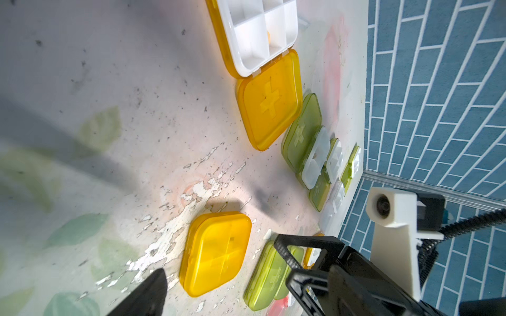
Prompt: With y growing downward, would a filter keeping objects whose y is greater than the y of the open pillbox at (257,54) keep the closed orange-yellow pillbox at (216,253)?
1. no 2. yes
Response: 2.

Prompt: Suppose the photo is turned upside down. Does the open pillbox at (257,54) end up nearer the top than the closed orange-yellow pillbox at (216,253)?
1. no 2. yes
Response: 1.

